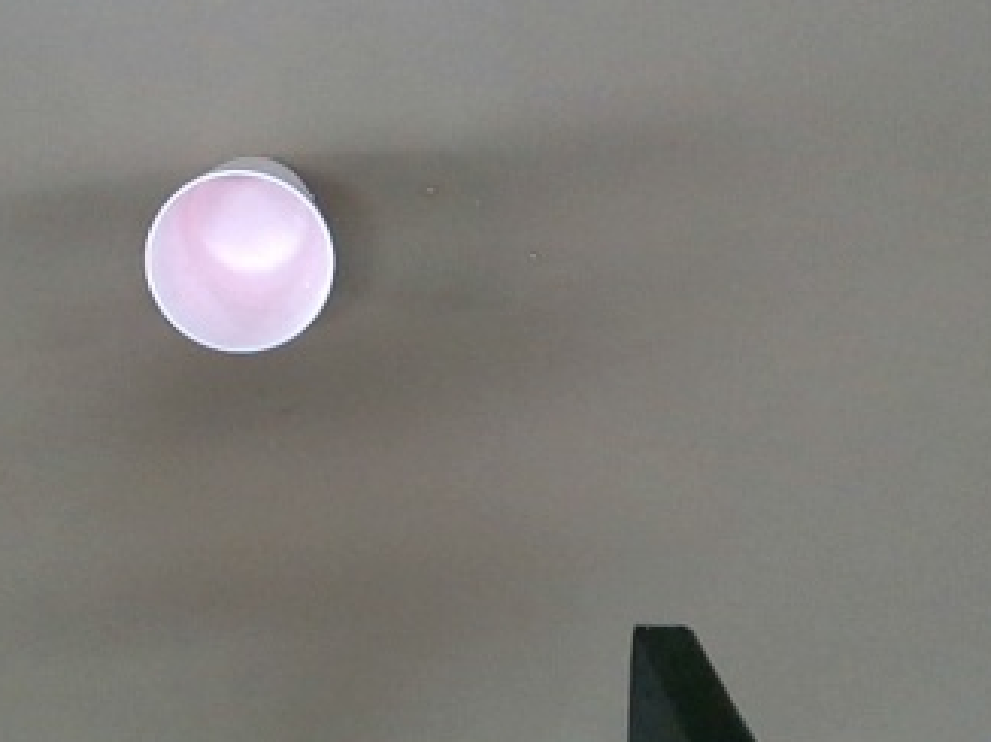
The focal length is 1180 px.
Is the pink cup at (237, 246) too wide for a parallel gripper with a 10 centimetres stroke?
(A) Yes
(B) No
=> B
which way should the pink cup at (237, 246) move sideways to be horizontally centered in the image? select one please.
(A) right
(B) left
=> A
